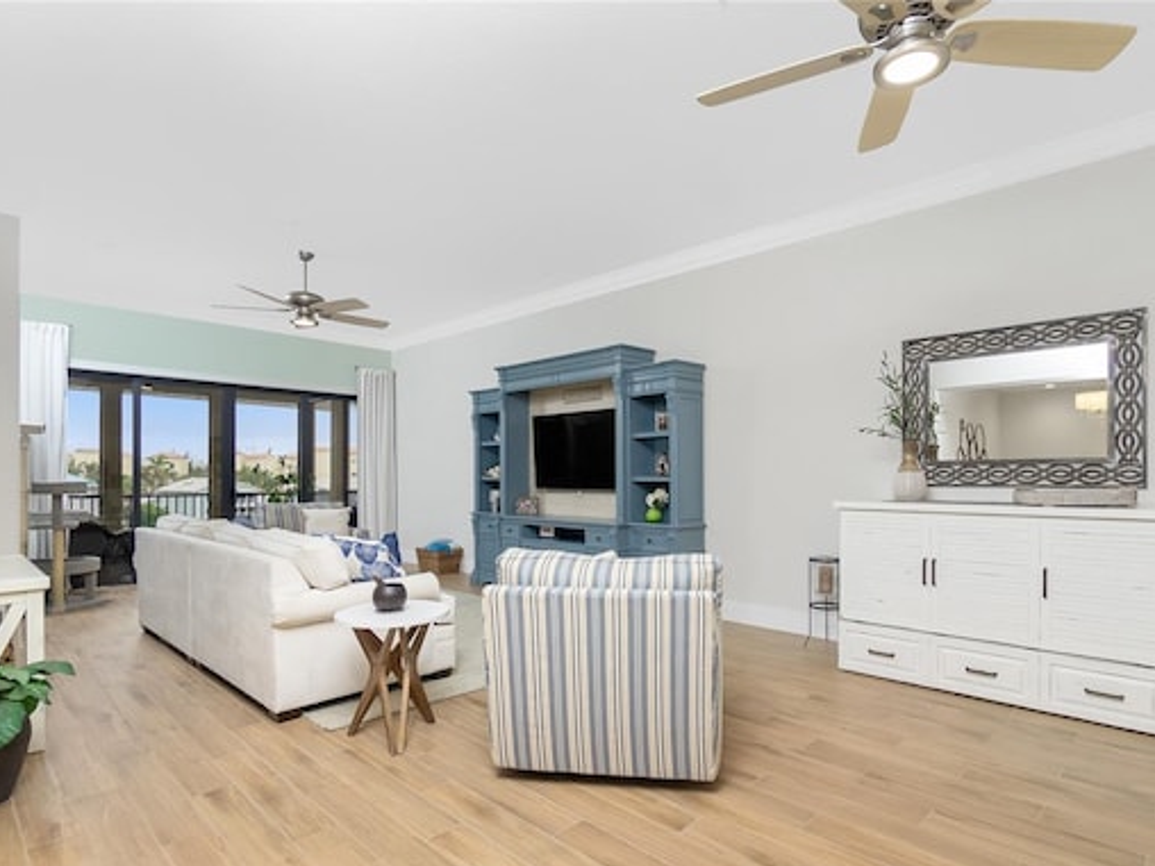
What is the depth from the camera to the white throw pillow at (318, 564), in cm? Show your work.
Edge pixels: (293, 562), (346, 562)
Real span parallel to the image plane ≈ 25.8 cm
Apparent span = 346 - 293 = 53 px
Focal length ≈ 660 px
Depth = focal length · real span / apparent span = 660 · 25.8 / 53 = 321.3 cm
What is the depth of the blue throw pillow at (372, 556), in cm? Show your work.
Edge pixels: (331, 538), (404, 573)
Real span parallel to the image plane ≈ 43.3 cm
Apparent span = √((404 - 331)² + (573 - 538)²) = 81 px
Depth = focal length · real span / apparent span = 660 · 43.3 / 81 = 352.8 cm
